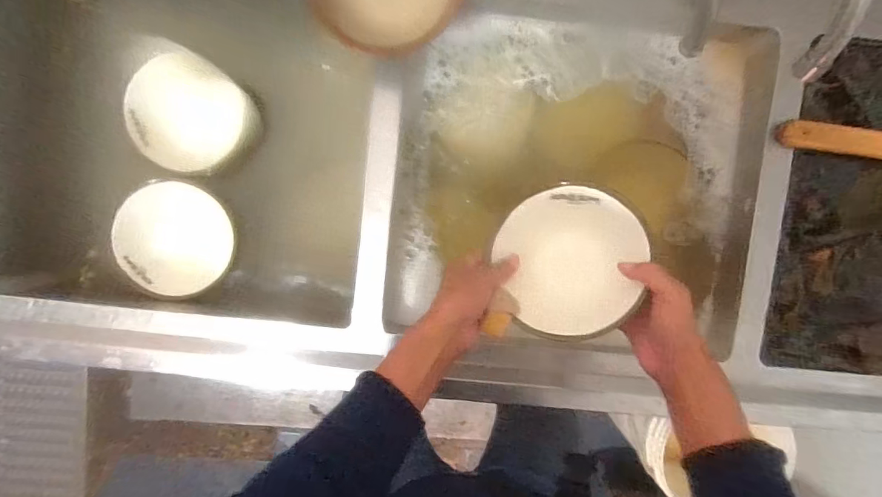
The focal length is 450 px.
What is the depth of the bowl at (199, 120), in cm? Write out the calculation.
Edges: (123, 114), (260, 114)
True size ≈ 23.6 cm
Size in pixels = 260 − 123 = 137 px
Depth = focal length × true size ÷ size in pixels = 450 × 23.6 ÷ 137 = 77.5 cm
